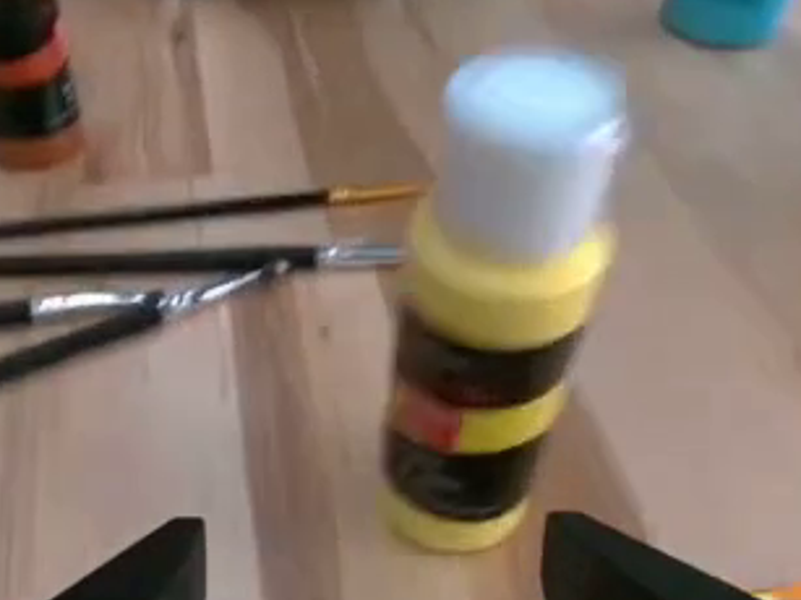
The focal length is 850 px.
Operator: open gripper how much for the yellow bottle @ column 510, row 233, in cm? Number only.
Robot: 3.0
